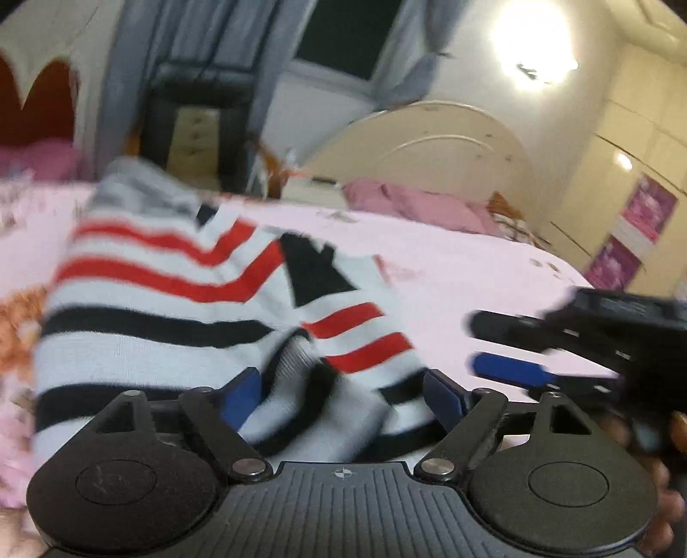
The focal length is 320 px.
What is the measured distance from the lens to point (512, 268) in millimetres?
521

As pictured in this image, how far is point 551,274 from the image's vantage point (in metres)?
0.580

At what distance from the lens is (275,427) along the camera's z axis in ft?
0.544

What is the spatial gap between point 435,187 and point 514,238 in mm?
641

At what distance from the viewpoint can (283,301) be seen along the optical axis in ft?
0.806

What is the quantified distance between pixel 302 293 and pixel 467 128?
1815 millimetres

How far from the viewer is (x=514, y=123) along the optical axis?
1.670m

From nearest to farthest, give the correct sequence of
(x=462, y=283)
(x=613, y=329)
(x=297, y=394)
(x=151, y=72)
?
(x=613, y=329)
(x=297, y=394)
(x=462, y=283)
(x=151, y=72)

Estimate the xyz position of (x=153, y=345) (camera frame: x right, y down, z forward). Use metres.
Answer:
(-0.117, 0.030, 0.171)

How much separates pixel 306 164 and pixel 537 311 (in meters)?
1.377

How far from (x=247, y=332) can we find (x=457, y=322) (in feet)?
0.722

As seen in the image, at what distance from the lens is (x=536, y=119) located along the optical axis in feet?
5.550

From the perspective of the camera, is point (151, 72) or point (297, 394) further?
point (151, 72)

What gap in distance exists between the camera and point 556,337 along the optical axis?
0.143 m

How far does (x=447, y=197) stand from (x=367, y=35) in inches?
41.82

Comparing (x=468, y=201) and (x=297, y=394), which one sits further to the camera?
(x=468, y=201)

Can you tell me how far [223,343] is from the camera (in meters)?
0.199

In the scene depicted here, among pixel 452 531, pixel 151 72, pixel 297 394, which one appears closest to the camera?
pixel 452 531

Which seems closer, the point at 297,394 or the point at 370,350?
the point at 297,394

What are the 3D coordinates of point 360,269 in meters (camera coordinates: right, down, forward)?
(0.015, -0.027, 0.310)

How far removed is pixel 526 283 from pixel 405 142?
1332 millimetres

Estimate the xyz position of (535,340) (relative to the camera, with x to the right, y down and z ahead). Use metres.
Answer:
(0.104, 0.023, 0.152)

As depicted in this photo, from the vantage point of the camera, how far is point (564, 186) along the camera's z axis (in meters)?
2.196
